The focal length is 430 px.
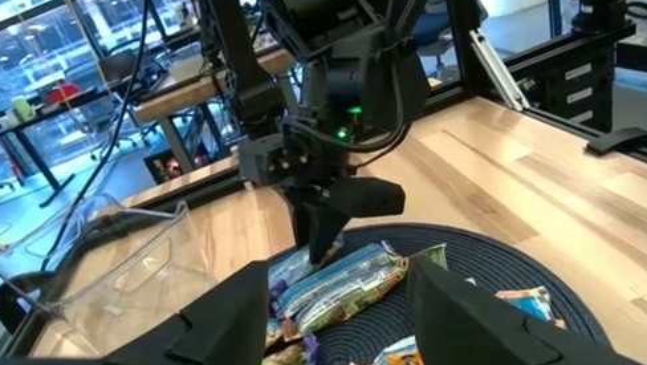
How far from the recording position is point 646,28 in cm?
223.1

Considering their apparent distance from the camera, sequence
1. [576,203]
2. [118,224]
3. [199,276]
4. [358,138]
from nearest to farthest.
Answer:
[358,138] < [576,203] < [199,276] < [118,224]

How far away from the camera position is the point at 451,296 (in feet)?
0.270

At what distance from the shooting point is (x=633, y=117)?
2.102 meters

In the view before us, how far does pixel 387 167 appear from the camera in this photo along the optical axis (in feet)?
2.055

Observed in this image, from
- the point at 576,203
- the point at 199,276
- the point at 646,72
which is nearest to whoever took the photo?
the point at 576,203

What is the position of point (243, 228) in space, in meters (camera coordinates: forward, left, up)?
(0.603, 0.115, -0.066)

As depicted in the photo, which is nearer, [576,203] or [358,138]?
[358,138]

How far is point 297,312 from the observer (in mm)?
389

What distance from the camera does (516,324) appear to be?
70 mm

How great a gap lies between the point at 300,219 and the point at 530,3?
448.9 centimetres

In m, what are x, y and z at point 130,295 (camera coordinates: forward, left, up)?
(0.416, 0.195, -0.113)

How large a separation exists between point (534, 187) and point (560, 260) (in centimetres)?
12.4

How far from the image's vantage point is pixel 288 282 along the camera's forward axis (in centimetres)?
43.5

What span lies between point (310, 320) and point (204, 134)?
2817mm

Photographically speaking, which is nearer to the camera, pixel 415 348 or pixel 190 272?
pixel 415 348

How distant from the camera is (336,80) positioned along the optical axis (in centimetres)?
34.5

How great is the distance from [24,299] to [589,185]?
70.4cm

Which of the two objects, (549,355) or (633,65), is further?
(633,65)

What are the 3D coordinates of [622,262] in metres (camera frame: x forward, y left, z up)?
(0.353, -0.240, -0.064)

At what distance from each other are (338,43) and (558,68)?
0.567m

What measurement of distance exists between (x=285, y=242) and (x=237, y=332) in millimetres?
467

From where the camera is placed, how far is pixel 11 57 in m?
3.928
